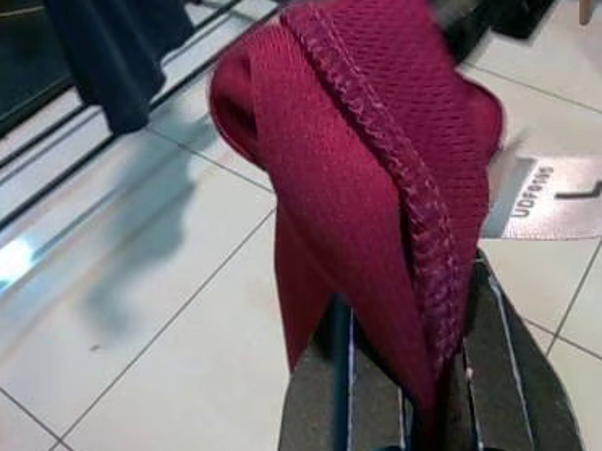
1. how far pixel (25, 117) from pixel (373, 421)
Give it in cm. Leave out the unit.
153.4
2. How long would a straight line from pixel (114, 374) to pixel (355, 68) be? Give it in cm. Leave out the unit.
105.8
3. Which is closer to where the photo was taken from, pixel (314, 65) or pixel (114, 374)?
pixel (314, 65)
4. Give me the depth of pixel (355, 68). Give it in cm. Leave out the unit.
8.3
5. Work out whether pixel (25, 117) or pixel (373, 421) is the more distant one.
pixel (25, 117)
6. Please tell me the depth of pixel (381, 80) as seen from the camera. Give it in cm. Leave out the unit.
8.3
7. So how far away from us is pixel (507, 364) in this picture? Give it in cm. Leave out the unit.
7.2
